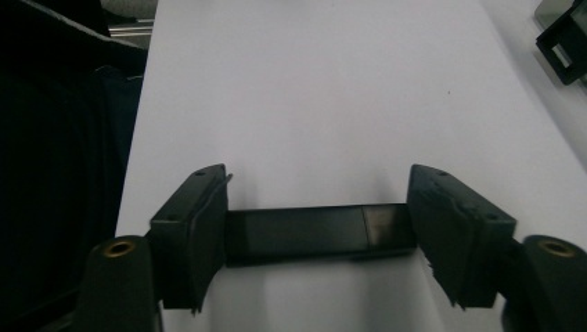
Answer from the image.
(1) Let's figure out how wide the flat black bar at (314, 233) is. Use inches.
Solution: 0.6 inches
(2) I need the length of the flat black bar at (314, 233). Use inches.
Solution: 2.1 inches
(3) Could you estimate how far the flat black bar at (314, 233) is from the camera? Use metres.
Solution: 0.086 metres
